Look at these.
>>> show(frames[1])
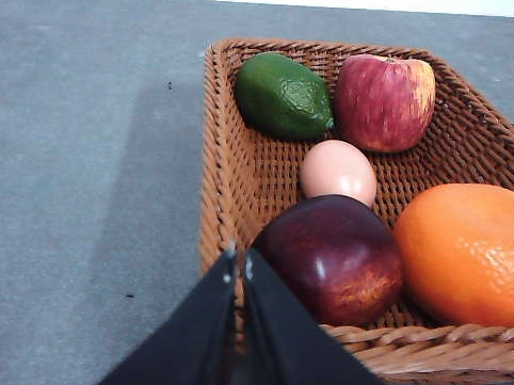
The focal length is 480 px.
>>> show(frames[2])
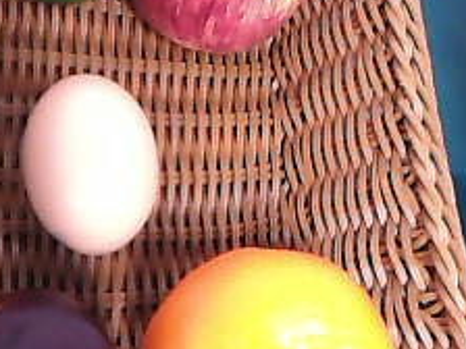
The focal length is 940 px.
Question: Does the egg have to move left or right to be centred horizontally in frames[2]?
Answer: Right.

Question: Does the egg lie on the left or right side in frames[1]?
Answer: Right.

